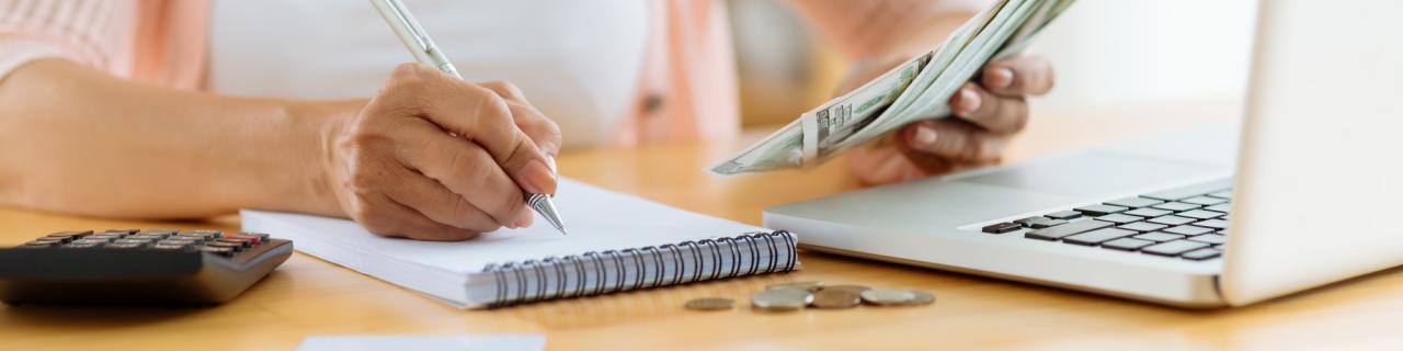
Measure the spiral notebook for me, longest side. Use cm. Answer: 22.9 centimetres
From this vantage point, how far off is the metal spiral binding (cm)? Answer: 80.1 centimetres
